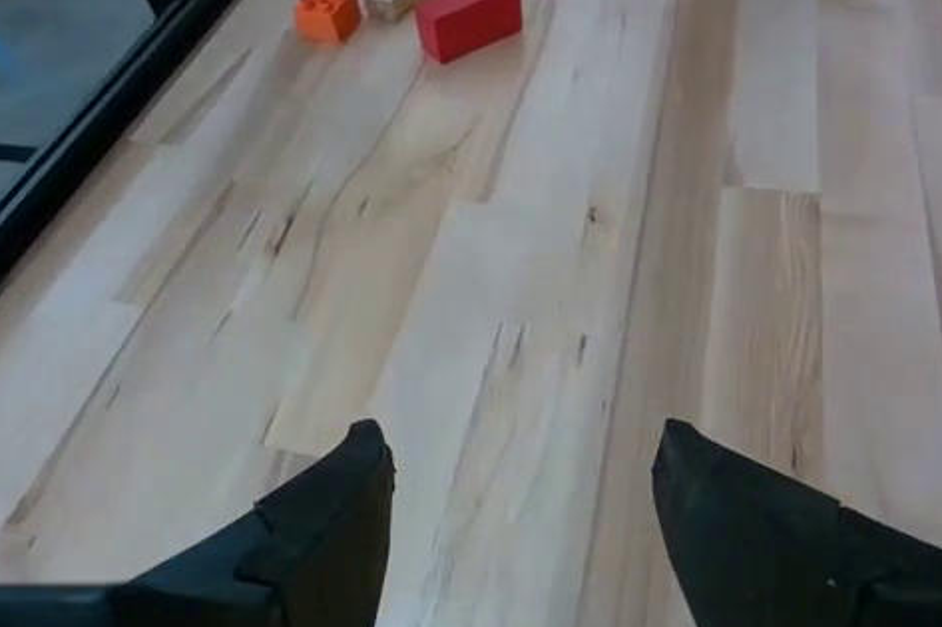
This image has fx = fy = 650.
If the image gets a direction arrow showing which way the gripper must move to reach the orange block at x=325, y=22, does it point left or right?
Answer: left
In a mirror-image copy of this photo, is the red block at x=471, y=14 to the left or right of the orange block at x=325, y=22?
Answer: left
